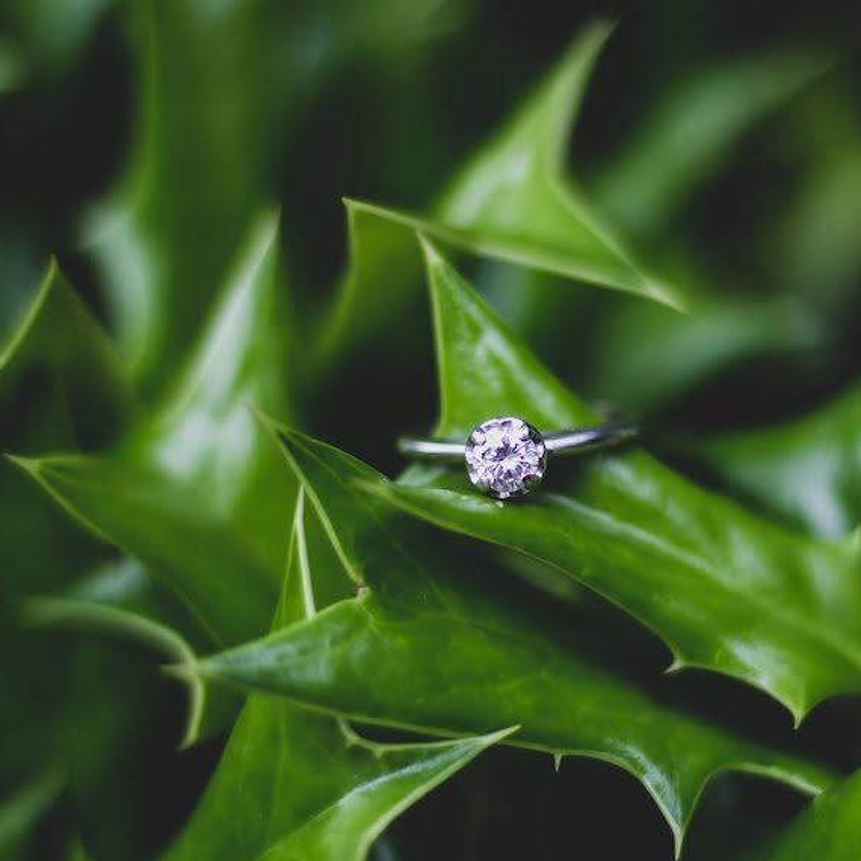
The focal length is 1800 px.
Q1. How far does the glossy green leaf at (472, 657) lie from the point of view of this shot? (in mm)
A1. 143 mm

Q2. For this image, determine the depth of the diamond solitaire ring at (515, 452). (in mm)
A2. 148 mm

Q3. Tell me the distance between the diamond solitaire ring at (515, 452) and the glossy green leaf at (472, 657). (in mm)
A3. 17 mm

